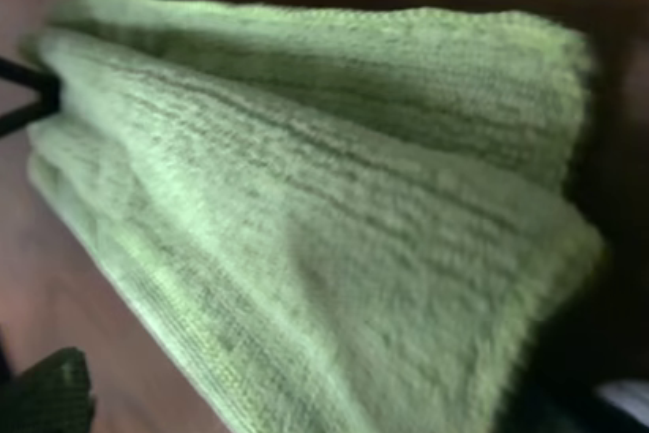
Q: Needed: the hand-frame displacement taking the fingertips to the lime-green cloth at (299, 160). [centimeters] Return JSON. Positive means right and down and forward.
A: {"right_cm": 0.3, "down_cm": -3.4, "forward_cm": 2.9}
